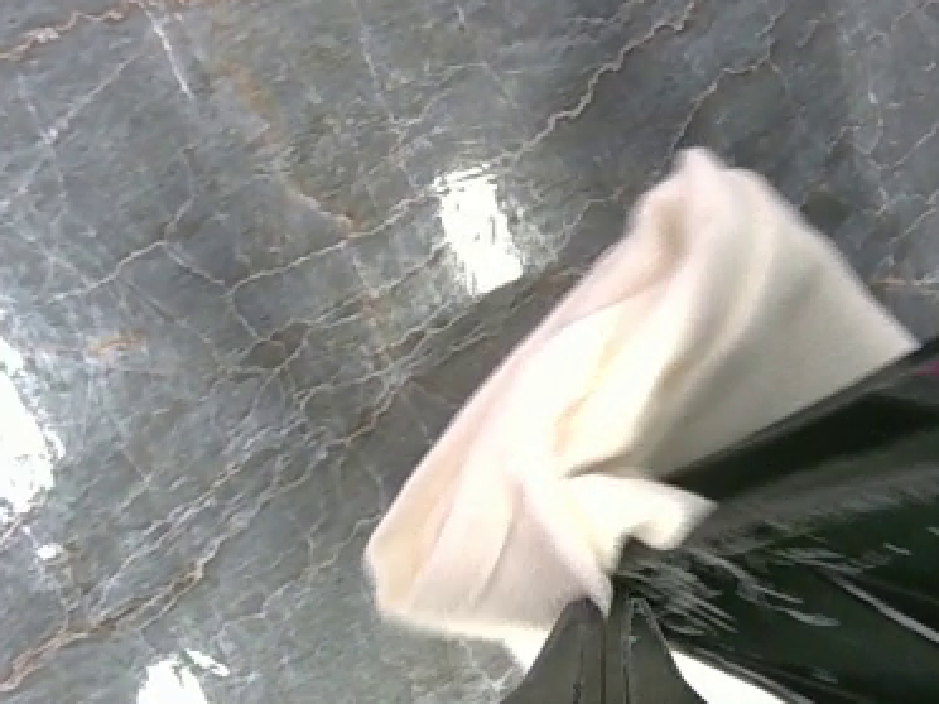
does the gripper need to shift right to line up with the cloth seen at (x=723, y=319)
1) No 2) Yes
2) Yes
